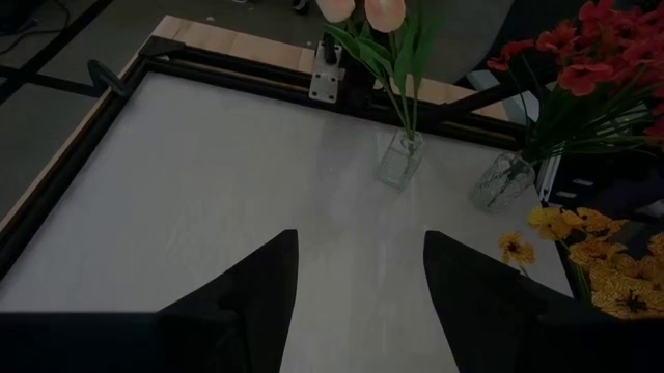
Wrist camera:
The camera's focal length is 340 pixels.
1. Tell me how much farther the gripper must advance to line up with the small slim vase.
Around 40 cm
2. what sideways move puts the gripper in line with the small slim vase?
9 cm right
